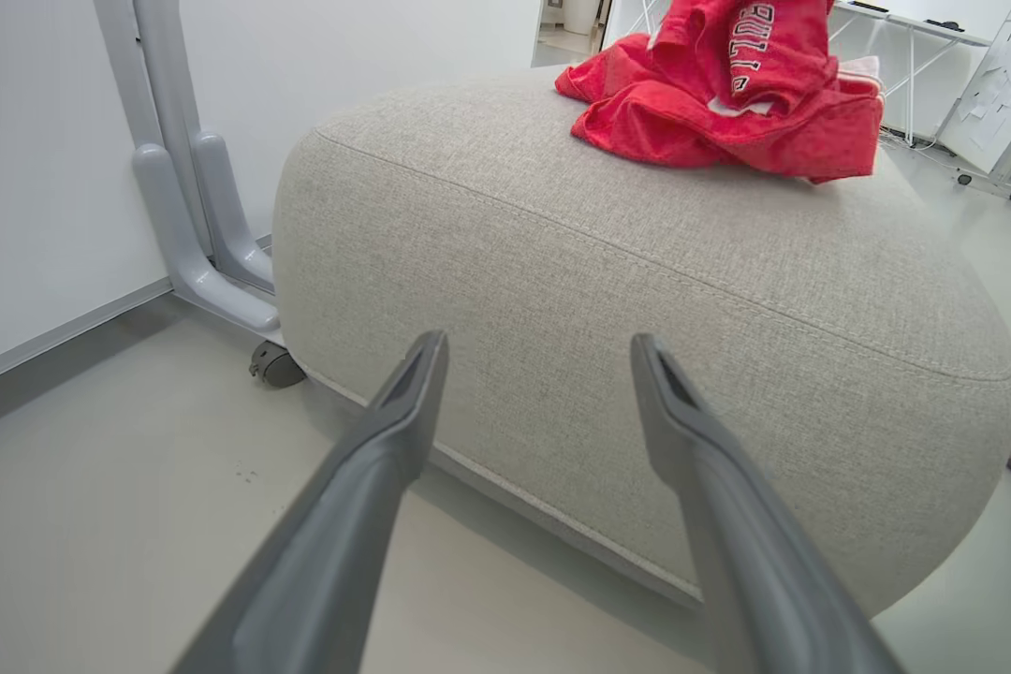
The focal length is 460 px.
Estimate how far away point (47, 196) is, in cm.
40.9
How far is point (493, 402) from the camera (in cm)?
32.3
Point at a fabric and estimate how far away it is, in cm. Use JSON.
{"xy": [723, 92], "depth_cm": 28.2}
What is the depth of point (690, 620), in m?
0.419
